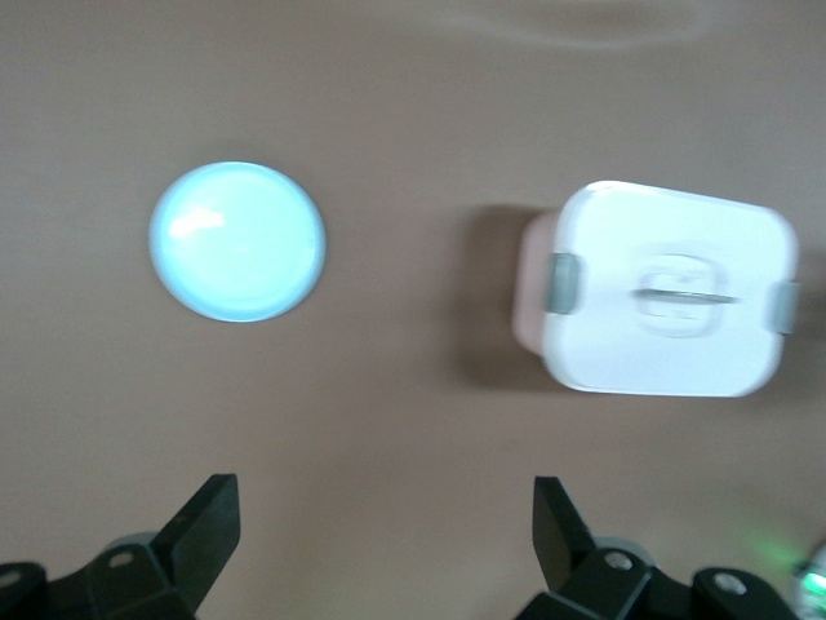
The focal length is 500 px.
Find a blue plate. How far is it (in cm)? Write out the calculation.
Position in the image: (236, 243)
Opposite edges: (150, 242), (325, 242)
Span in pixels = 325 - 150 = 175 px
True span ≈ 19.9 cm
Depth = focal length · true span / span in pixels = 500 · 19.9 / 175 = 56.9 cm
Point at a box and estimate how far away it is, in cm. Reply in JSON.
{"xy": [665, 291], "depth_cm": 57.8}
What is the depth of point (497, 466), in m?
0.73
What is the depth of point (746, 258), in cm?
60.6
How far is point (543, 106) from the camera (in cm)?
67.9
